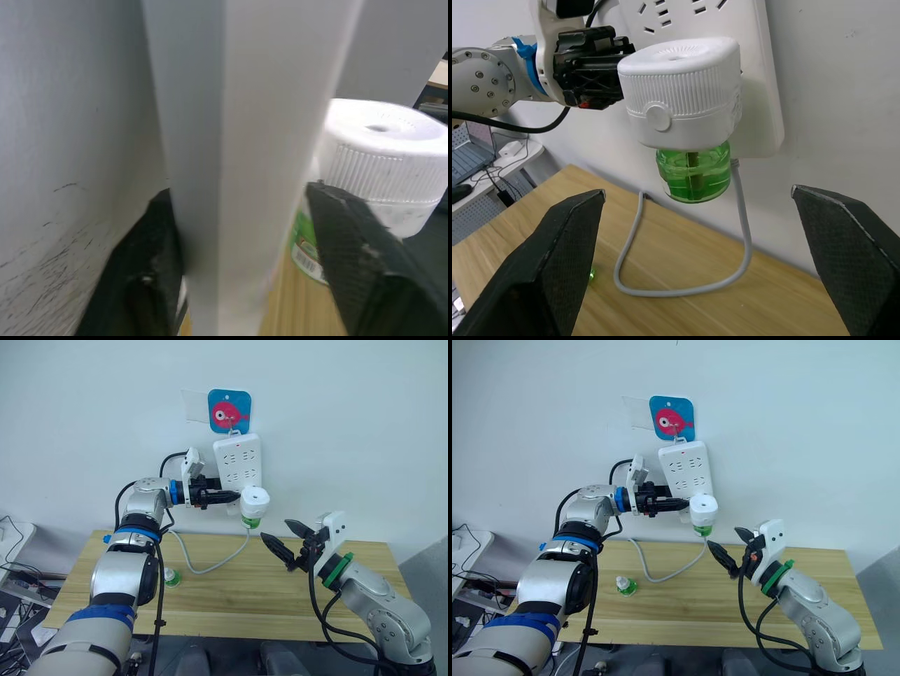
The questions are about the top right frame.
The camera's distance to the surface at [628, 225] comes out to 45.0 cm.
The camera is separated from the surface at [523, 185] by 92.7 cm.
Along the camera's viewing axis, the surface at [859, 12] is 15.4 cm out.
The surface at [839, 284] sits 7.5 cm from the camera.
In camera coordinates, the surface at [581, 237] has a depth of 7.9 cm.
